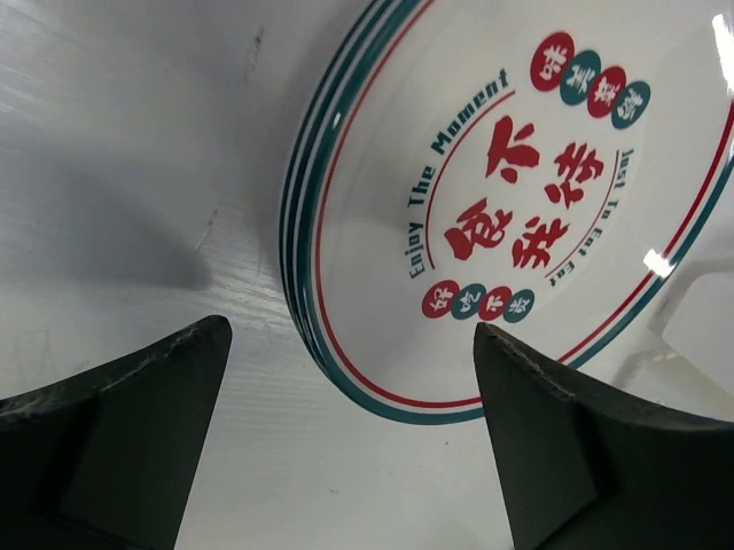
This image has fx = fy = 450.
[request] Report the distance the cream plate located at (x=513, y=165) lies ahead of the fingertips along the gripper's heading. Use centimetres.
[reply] ~5.6 centimetres
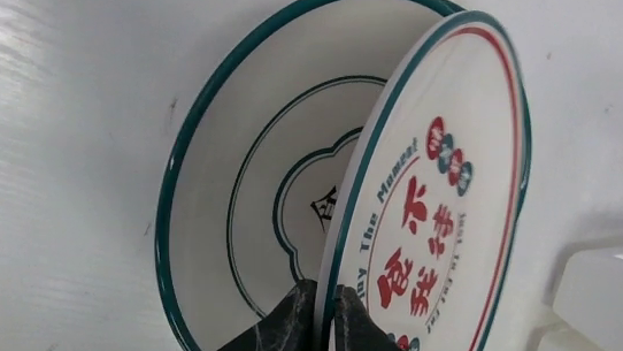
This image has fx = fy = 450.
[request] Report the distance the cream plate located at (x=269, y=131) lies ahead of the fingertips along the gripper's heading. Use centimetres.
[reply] ~8.4 centimetres
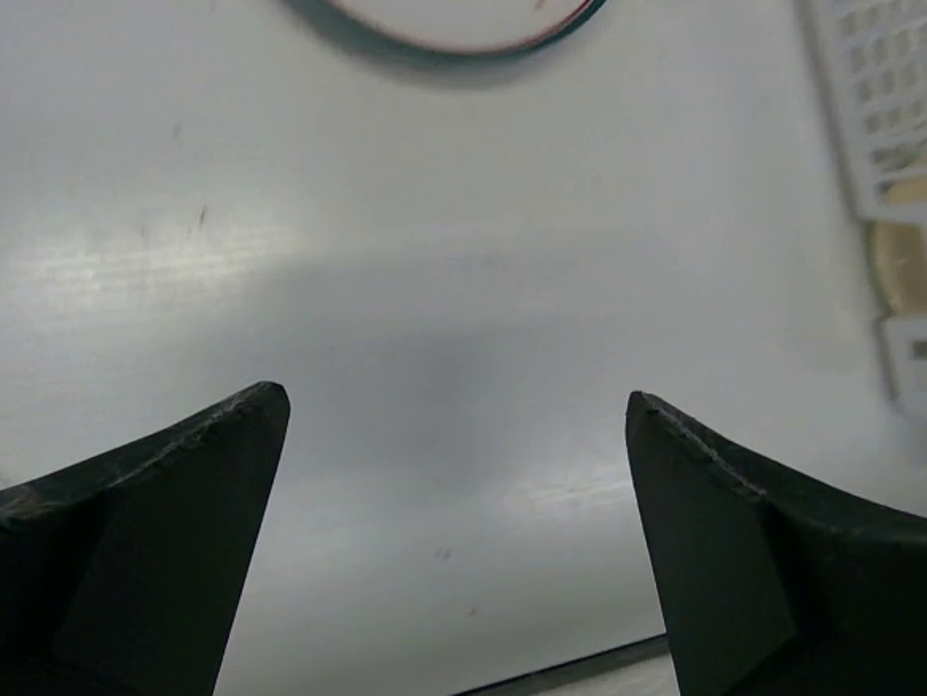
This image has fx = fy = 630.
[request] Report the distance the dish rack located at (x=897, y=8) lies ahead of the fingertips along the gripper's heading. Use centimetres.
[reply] ~32.7 centimetres
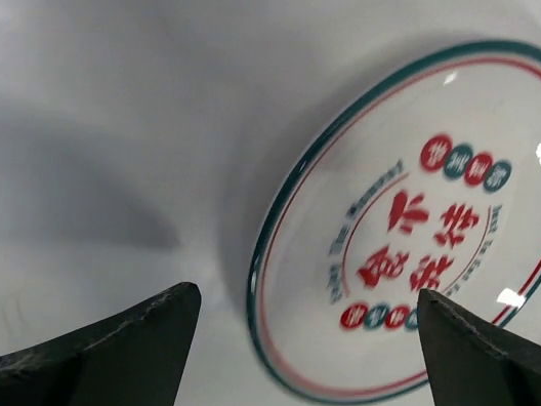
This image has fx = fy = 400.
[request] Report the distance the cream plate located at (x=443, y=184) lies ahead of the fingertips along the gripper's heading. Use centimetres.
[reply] ~7.0 centimetres
